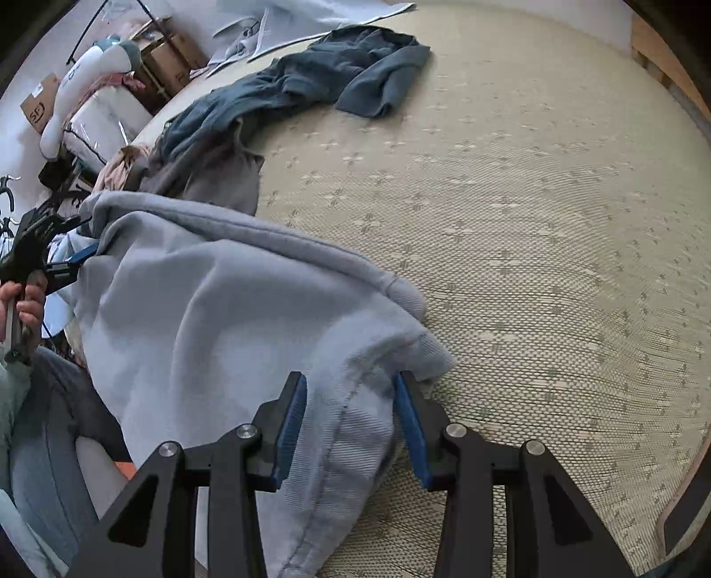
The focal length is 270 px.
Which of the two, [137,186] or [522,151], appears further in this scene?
[137,186]

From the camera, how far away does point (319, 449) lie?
110mm

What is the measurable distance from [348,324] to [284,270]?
0.047 metres

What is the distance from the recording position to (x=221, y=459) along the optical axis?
0.065 metres

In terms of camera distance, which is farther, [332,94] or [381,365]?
[332,94]

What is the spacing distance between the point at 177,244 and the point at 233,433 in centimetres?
16.3

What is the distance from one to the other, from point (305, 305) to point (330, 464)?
83mm

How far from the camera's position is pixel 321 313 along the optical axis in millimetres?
145

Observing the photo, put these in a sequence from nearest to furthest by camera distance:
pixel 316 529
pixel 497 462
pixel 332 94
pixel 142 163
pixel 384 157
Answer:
1. pixel 497 462
2. pixel 316 529
3. pixel 384 157
4. pixel 332 94
5. pixel 142 163

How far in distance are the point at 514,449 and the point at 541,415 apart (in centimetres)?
7.7

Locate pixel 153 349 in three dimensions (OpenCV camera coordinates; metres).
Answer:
(-0.150, 0.032, 0.170)

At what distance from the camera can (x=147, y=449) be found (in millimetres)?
144

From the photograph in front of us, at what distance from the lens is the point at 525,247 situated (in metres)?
0.156

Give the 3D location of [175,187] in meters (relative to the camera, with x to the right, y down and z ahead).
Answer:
(-0.227, -0.156, 0.279)

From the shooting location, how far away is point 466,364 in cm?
14.5

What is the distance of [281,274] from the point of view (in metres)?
0.148

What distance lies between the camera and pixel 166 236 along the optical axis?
0.179 meters

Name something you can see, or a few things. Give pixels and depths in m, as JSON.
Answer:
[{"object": "dark teal garment", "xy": [320, 76], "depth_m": 0.243}, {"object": "light blue garment", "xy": [213, 311], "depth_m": 0.153}, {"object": "woven mat", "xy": [533, 267], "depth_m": 0.151}]
